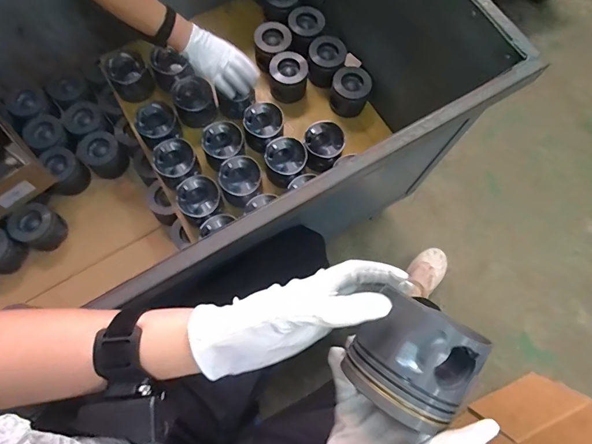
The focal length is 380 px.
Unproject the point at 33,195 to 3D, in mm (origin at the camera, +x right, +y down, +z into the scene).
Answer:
(-579, -58, 846)

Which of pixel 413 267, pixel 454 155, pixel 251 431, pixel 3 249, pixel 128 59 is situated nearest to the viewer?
pixel 251 431

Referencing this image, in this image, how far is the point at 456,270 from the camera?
1.14 meters

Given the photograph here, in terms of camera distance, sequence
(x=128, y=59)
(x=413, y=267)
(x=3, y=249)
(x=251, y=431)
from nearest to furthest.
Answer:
(x=251, y=431) → (x=3, y=249) → (x=128, y=59) → (x=413, y=267)

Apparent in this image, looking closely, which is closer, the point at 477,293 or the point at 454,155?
the point at 477,293

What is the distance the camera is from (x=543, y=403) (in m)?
0.90

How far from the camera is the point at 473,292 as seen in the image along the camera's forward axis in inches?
43.18

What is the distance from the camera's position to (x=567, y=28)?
1.46 m

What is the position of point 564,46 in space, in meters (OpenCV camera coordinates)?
(1.005, -0.657, 1.435)

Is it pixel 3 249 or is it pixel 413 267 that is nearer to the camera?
pixel 3 249

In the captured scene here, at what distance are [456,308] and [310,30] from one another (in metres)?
0.83

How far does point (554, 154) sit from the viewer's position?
1.26 m

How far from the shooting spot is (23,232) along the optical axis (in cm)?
83.1

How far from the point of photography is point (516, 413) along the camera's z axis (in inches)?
35.25

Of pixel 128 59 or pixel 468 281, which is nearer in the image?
pixel 128 59

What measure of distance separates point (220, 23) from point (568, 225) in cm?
120.3

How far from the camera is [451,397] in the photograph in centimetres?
27.2

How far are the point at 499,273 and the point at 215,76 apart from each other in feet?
3.13

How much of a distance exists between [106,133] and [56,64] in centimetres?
25.0

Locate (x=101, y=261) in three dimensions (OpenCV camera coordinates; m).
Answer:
(-0.453, 0.091, 0.892)

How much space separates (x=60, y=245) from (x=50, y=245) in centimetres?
2.1

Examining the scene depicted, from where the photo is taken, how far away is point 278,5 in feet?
3.29

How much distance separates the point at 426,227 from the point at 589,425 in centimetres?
60.0
